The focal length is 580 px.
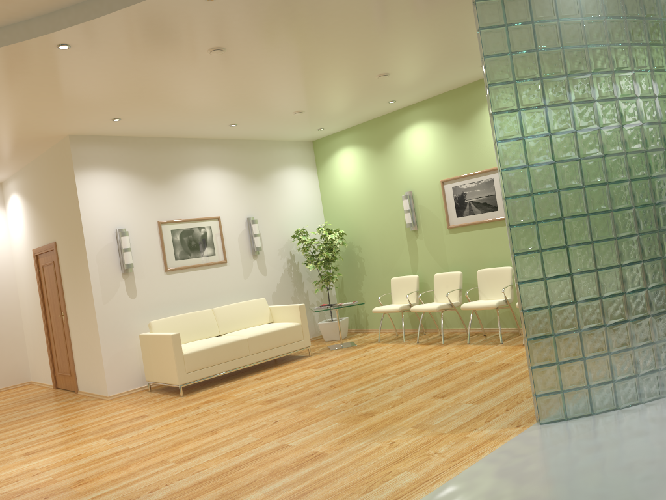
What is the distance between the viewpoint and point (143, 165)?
7835 mm

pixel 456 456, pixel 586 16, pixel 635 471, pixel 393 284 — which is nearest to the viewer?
pixel 635 471

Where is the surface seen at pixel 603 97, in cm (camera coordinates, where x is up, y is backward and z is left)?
(110, -416, -195)

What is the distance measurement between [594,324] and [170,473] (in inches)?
127

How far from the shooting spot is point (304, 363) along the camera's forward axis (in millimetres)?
7645

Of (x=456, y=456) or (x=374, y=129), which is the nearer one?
(x=456, y=456)

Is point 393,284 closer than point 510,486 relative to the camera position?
No

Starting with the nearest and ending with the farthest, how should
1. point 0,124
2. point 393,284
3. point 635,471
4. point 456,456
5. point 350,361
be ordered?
point 635,471, point 456,456, point 0,124, point 350,361, point 393,284

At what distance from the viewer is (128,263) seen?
7.41m

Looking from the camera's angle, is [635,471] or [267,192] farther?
[267,192]

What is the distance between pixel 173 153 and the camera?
8163mm

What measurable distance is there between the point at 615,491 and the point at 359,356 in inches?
188

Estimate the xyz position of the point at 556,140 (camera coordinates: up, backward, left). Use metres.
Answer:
(0.77, -4.07, -1.58)

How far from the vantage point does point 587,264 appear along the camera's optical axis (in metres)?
4.09

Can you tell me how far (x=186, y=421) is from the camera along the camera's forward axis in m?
5.59

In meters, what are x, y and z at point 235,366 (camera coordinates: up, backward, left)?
(-1.46, -7.27, 1.23)

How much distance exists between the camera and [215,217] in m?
8.50

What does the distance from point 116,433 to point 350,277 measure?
496 centimetres

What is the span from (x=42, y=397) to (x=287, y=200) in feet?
15.1

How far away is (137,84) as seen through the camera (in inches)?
227

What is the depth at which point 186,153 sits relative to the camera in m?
8.31

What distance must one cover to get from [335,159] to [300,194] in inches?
32.7

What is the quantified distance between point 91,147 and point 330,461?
212 inches
